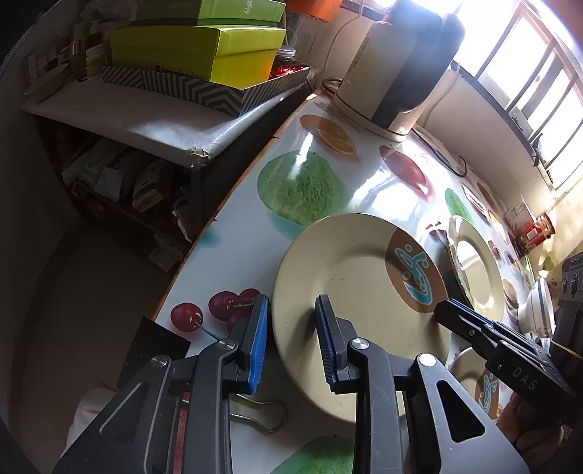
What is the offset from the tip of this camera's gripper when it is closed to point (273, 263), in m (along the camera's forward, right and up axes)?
(0.015, -0.010, 0.023)

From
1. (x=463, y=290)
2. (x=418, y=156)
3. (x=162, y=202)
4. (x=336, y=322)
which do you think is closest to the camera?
(x=336, y=322)

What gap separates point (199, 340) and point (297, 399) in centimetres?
6.6

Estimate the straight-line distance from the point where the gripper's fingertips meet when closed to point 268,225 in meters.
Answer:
0.06

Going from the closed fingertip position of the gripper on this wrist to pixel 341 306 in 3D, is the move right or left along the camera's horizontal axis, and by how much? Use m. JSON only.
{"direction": "right", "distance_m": 0.033}

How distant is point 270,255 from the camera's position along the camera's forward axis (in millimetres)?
147

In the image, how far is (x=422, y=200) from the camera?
242 mm

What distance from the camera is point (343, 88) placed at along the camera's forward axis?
11.22 inches

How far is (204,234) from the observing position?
0.463 feet

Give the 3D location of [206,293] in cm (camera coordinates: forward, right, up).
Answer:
(12.4, -4.9, -2.9)

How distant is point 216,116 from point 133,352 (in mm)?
236

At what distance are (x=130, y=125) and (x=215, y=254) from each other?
0.633ft

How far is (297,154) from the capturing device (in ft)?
0.67

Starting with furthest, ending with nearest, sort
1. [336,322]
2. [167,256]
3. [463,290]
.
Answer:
[167,256], [463,290], [336,322]

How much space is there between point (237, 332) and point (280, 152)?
169mm

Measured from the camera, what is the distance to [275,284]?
0.12m

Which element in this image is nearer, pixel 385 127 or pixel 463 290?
pixel 463 290

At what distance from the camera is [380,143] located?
283mm

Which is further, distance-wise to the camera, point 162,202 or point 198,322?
point 162,202

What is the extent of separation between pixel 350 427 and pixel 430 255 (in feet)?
0.58

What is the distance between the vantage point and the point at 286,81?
0.27 metres

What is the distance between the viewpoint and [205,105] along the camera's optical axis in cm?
21.6

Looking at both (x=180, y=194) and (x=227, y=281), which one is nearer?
(x=227, y=281)

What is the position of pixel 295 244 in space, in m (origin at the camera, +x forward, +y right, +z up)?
(0.132, 0.003, 0.000)

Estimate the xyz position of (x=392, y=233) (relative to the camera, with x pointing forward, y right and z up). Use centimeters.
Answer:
(16.5, 8.1, 0.9)

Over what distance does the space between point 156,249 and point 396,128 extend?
2.473 ft

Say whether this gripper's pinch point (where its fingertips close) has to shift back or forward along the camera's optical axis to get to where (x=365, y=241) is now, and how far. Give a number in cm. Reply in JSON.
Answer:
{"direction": "forward", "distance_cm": 2.7}
